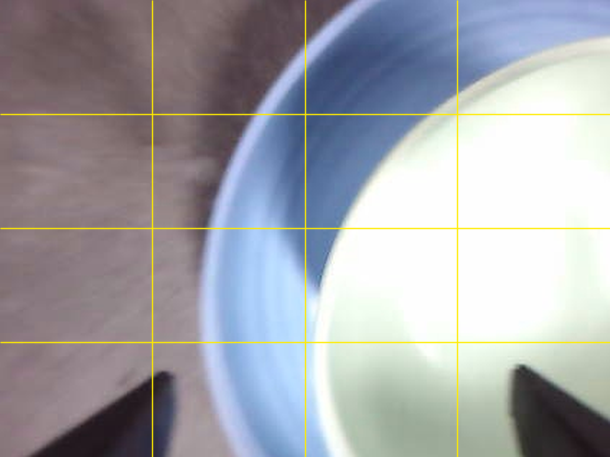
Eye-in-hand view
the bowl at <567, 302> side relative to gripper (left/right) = right
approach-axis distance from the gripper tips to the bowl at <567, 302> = 8 cm
